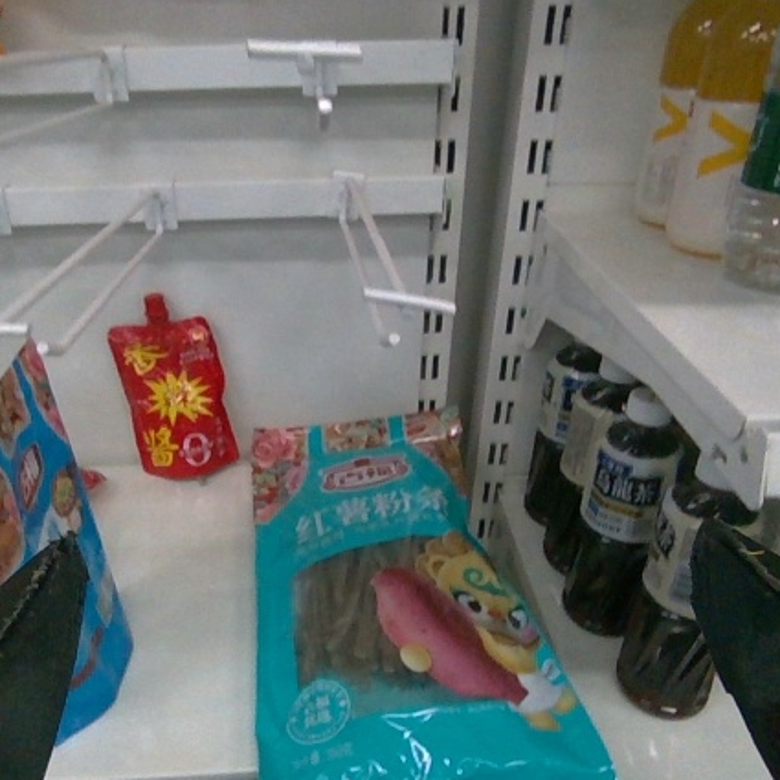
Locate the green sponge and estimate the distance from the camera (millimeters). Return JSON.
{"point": null, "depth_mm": null}
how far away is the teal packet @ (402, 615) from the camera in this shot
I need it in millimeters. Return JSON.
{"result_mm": 493}
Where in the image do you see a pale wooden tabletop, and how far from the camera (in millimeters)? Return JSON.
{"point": null, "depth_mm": null}
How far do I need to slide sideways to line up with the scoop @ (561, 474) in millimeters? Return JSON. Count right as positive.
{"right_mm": null}
